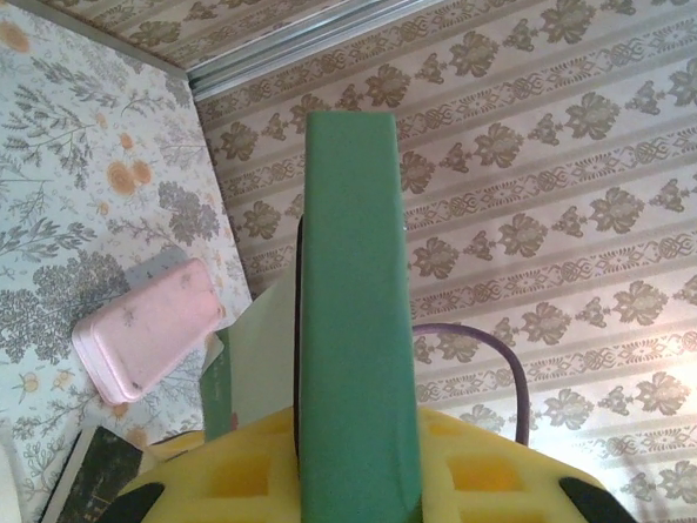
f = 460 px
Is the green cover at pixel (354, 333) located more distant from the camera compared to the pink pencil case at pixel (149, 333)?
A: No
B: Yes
A
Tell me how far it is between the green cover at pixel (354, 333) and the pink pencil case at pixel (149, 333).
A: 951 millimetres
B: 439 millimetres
B
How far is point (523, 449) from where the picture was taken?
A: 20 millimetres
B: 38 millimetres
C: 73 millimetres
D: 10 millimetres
C
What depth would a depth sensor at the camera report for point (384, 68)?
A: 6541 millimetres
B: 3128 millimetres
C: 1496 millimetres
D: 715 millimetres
D
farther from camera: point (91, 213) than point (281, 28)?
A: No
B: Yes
A
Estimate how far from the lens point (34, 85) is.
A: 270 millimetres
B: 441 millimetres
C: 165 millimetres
B
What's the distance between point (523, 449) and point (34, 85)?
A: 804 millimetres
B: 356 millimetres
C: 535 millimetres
C
